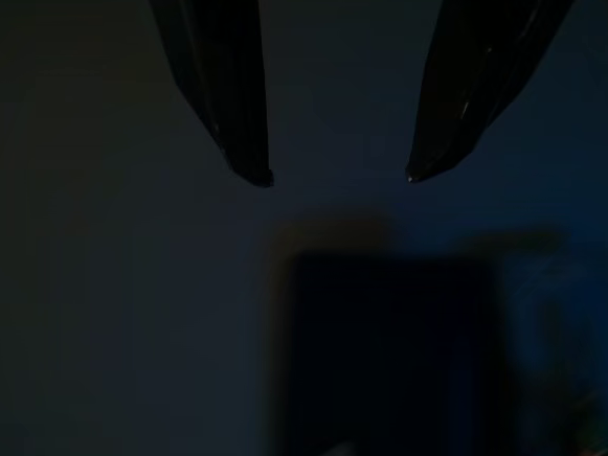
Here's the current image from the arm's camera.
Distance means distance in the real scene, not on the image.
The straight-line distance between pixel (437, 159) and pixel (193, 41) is 5.5 centimetres.
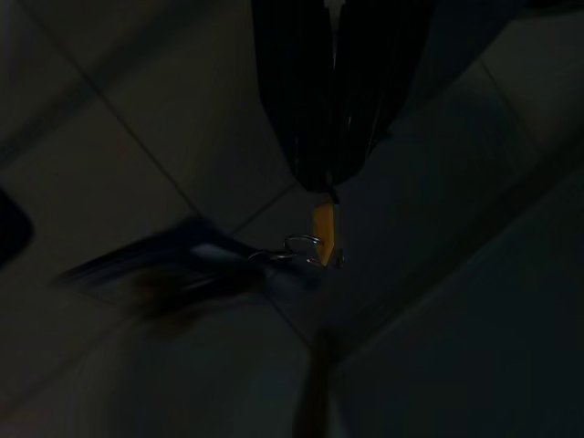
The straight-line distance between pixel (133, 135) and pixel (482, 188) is 78.1 centimetres.
